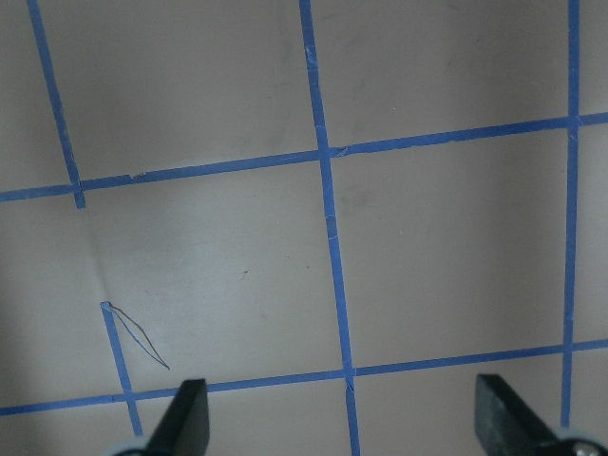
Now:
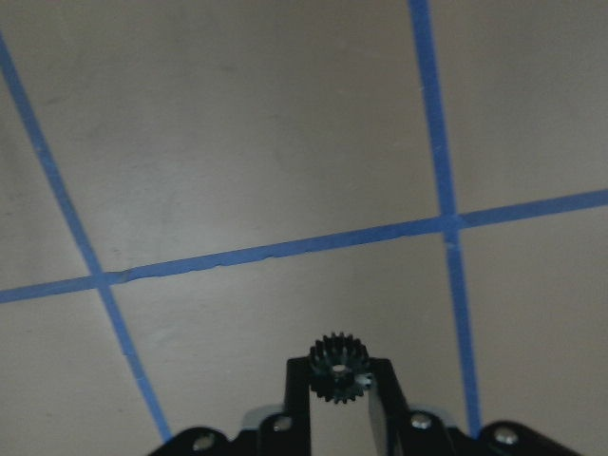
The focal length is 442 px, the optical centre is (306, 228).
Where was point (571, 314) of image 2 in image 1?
out of view
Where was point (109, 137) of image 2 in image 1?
[359, 47]
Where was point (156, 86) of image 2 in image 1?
[399, 15]
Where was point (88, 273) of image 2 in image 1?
[315, 148]
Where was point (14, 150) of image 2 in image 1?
[286, 51]
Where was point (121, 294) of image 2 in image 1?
[335, 166]
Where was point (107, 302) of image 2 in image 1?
[323, 173]
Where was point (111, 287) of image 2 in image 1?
[330, 161]
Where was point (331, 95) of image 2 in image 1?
[510, 31]
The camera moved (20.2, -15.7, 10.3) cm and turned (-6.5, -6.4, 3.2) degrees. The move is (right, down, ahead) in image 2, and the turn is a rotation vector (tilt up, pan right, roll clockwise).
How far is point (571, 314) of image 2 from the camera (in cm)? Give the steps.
Same point in image 1: out of view, so can't triangulate
Depth ≈ 28.5 cm
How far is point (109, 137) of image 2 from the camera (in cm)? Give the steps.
Same point in image 1: (359, 47)
Lens distortion: small
Without the rotation = (359, 47) rotated by (6.5, 6.4, -3.2) degrees = (402, -23)
Shift in x = 402 - 109 = 293 px
Pixels from centre = 402 - 306 = 96 px
Depth = (focal length × move right - pixels from centre × move ahead) / shift = (442 × 20.2 - 96 × 10.3) / 293 = (8928.4 - 988.8) / 293 = 7939.6 / 293 = 27.1 cm
